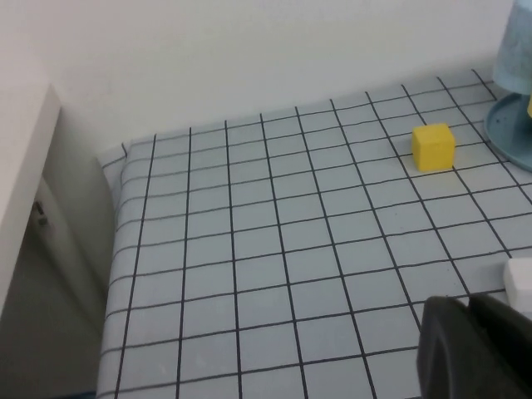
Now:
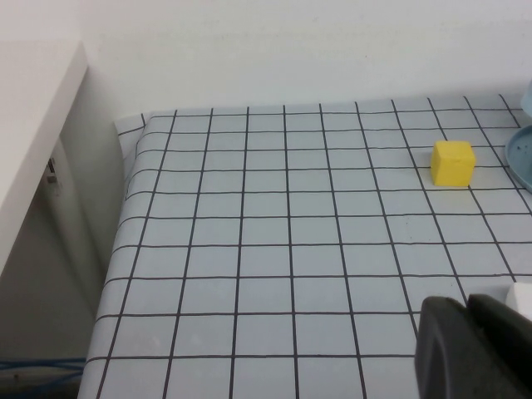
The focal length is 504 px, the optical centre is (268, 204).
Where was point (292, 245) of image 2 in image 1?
[285, 253]
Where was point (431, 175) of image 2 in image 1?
[415, 162]
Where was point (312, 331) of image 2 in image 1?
[315, 336]
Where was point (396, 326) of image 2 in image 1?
[397, 319]
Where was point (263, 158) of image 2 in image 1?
[247, 169]
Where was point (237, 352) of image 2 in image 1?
[243, 369]
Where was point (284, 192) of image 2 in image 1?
[271, 200]
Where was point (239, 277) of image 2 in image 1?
[237, 292]
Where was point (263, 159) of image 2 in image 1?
[247, 170]
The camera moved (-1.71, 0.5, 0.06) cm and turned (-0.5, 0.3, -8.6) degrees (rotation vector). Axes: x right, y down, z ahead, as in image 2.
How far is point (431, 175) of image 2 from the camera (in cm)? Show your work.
In image 1: (415, 162)
Lens distortion: small
Corrected for the turn = (415, 162) rotated by (0.5, -0.3, 8.6) degrees = (417, 180)
Shift in x = 417 − 431 = -14 px
Pixels from centre = 417 − 268 = 149 px
Depth = (focal length × move right − pixels from centre × move ahead) / shift = (504 × (-1.71) − 149 × 0.06) / (-14) = (-861.84 − 8.94) / (-14) = -870.78 / (-14) = 62.2 cm
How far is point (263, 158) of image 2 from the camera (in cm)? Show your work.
In image 1: (247, 169)
Lens distortion: small
Corrected for the turn = (247, 169) rotated by (0.5, -0.3, 8.6) degrees = (250, 162)
Shift in x = 250 − 263 = -13 px
Pixels from centre = 250 − 268 = -18 px
Depth = (focal length × move right − pixels from centre × move ahead) / shift = (504 × (-1.71) − (-18) × 0.06) / (-13) = (-861.84 − (-1.08)) / (-13) = -860.76 / (-13) = 66.2 cm
